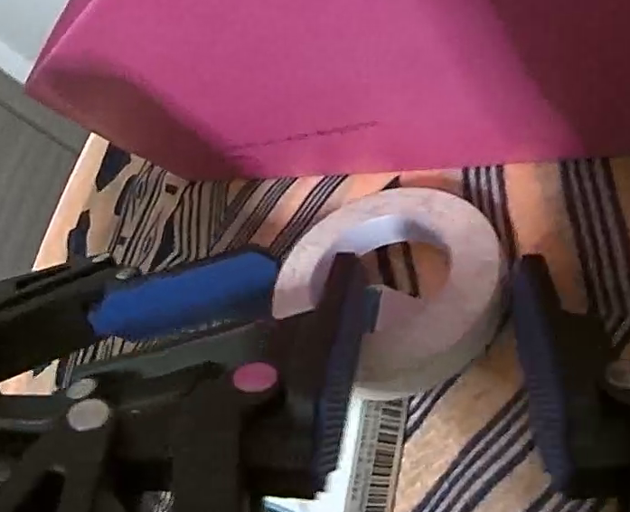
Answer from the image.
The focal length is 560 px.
Work out whether the spot at pixel x=70, y=30 or the spot at pixel x=491, y=123 is the more distant one.
Answer: The spot at pixel x=70, y=30
Distance of the spot at pixel x=211, y=312 from the lens? In centimetres, please.
Answer: 16.1 centimeters
Checking: how far is the spot at pixel x=196, y=54 from my camera right now? In centimetres, please.
Answer: 13.3 centimeters
Which is the closer of the two, the spot at pixel x=171, y=374 or the spot at pixel x=614, y=429?
Answer: The spot at pixel x=614, y=429
